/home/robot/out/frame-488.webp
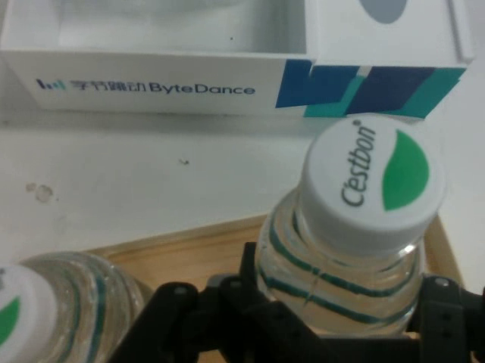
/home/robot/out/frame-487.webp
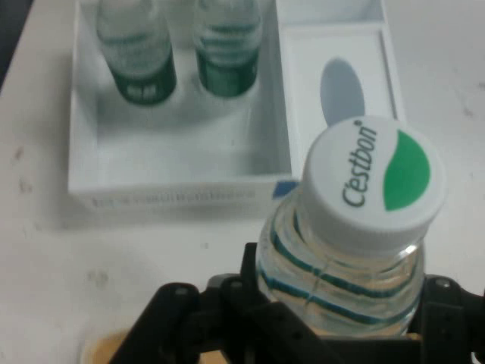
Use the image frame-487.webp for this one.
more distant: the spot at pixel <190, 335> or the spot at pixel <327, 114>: spot at pixel <327, 114>
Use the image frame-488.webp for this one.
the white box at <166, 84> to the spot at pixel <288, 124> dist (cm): 10
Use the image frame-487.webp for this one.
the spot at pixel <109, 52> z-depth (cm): 38
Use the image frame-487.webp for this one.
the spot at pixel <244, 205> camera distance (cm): 47
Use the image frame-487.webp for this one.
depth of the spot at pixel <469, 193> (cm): 49
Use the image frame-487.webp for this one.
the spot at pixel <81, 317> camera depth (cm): 44
